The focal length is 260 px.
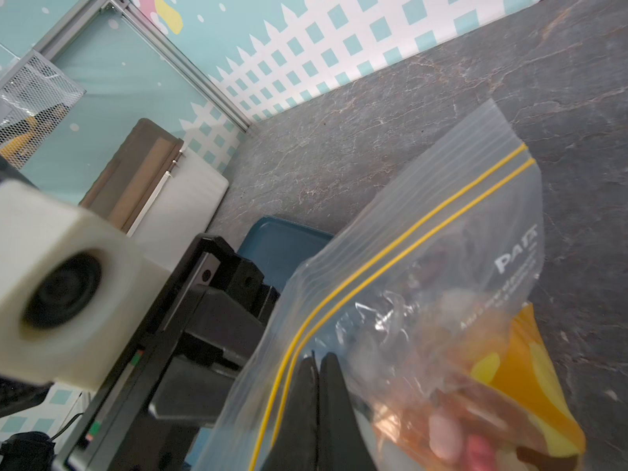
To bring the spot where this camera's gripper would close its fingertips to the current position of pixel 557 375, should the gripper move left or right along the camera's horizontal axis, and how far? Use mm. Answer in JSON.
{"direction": "right", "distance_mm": 141}

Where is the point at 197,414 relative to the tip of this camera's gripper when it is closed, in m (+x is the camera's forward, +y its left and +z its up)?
(0.010, 0.047, -0.018)

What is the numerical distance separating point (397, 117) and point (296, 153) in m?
0.215

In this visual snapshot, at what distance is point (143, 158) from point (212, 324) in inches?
21.64

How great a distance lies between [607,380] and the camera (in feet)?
0.470

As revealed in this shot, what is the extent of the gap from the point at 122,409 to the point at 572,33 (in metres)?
0.429

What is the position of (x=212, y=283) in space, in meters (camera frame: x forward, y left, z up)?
(0.143, 0.055, -0.024)

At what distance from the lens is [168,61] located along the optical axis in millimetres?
718

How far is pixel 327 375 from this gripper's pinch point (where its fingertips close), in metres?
0.017

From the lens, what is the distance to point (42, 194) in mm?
67

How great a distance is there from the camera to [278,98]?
709mm

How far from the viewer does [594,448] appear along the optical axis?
13.6cm

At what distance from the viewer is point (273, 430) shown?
0.087 metres

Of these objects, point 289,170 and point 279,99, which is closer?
point 289,170

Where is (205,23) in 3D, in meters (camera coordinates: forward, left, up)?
(0.597, 0.251, 0.457)

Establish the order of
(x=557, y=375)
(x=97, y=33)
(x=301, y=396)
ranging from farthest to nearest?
(x=97, y=33) → (x=557, y=375) → (x=301, y=396)

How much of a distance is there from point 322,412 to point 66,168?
30.99 inches

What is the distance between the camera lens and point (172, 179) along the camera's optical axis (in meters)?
0.557

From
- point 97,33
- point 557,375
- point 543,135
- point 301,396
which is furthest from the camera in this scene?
point 97,33

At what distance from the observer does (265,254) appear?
407 mm

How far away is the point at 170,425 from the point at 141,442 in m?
0.012

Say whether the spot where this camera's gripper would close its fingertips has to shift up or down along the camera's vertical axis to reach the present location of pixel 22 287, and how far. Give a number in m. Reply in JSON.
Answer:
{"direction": "up", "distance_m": 0.037}

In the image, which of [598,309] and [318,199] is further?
[318,199]

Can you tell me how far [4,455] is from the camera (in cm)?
33.3

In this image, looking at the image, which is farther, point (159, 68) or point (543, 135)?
point (159, 68)

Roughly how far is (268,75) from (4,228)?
2.280 ft

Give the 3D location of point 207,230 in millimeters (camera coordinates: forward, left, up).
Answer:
(630, 255, 12)
